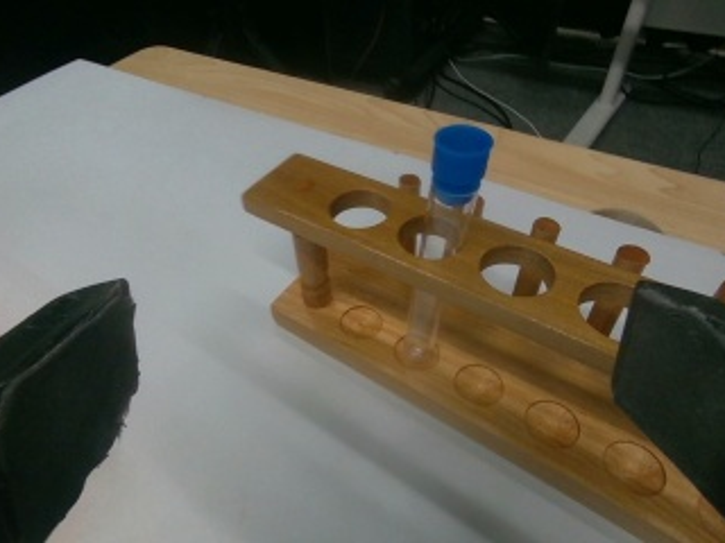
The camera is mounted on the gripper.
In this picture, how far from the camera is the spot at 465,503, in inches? 7.6 inches
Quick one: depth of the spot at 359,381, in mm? 231 millimeters
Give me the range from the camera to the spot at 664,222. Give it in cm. 32.5 centimeters
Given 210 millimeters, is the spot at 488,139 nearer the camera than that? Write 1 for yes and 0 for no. 1
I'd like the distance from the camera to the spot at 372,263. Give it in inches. 6.8 inches
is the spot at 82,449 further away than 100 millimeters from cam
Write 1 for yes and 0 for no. 0
